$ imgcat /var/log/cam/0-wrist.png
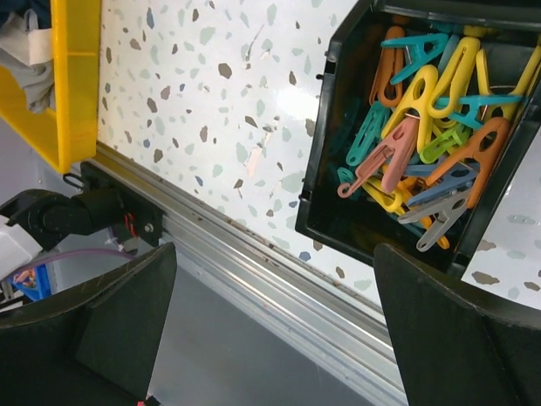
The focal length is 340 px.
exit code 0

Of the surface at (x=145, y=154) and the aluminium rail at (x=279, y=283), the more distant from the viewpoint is the surface at (x=145, y=154).
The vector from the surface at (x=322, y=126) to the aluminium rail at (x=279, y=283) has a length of 23.6 cm.
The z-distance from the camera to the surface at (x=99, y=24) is 45.0 cm.
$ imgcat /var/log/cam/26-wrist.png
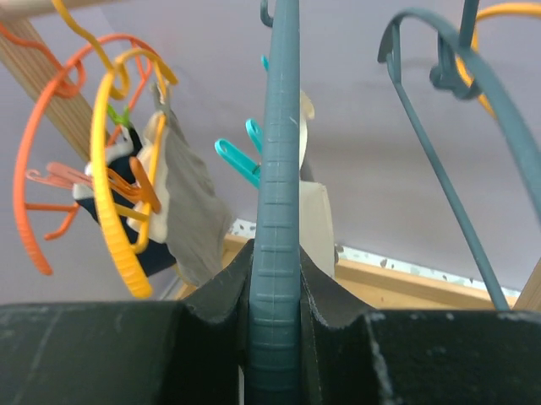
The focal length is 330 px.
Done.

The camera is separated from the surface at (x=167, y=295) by 76.4 cm.
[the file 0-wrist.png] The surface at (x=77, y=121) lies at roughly 50.0 cm from the camera.
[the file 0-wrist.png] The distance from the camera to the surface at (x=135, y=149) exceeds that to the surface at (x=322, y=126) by 26.8 cm.
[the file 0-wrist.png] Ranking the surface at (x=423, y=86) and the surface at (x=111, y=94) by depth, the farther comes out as the surface at (x=111, y=94).
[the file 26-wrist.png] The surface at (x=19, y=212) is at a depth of 30.3 cm.
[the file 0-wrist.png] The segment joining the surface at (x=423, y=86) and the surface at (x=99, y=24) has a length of 42.0 cm.
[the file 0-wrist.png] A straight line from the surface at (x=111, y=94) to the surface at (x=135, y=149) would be 8.3 cm long.
